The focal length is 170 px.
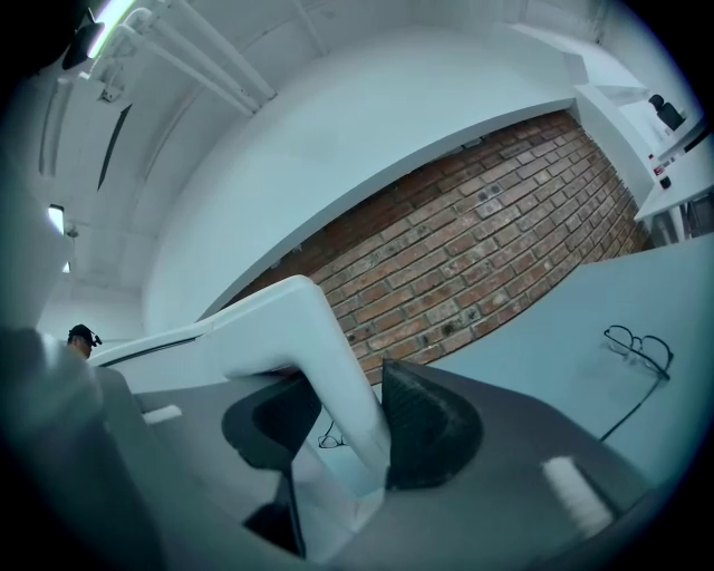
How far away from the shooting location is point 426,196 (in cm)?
59.5

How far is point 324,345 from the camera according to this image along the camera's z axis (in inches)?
2.96

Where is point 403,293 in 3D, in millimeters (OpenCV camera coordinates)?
(176, 44, 603)

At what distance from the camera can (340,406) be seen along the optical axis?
2.95 inches

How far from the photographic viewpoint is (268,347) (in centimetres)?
7.3

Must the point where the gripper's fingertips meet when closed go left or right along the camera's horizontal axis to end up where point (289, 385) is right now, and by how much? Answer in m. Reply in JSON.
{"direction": "left", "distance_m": 0.023}

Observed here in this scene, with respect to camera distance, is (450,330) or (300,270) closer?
(450,330)

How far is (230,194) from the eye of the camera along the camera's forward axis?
81.7 centimetres

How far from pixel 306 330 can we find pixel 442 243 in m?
0.62

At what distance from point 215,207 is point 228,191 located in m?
0.15

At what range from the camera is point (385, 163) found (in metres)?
0.52

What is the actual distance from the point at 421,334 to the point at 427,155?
0.67m

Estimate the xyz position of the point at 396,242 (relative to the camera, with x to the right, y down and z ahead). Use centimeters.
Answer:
(15.8, -15.1, 62.5)

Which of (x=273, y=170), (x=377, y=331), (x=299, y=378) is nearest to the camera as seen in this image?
(x=299, y=378)

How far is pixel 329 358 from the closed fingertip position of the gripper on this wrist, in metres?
0.04

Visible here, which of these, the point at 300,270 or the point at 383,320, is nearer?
the point at 383,320

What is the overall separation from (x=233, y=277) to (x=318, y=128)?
0.85m

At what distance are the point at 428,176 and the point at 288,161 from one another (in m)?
0.65

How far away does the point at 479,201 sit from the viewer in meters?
0.52

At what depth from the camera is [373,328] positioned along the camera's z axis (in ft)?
2.06

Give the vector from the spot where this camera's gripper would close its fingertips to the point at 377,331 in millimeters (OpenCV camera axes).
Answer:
(92, 138, 515)

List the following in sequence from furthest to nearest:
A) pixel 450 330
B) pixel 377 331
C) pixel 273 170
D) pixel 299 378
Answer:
1. pixel 273 170
2. pixel 377 331
3. pixel 450 330
4. pixel 299 378

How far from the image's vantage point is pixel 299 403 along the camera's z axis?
7.1 cm

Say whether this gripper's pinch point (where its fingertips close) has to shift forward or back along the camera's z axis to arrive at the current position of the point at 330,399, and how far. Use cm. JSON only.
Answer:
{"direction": "back", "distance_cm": 3.1}

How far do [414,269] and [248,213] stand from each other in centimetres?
82.7

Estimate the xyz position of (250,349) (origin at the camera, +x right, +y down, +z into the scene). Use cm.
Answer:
(-5.1, 3.3, 7.1)

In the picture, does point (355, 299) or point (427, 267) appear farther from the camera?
point (355, 299)
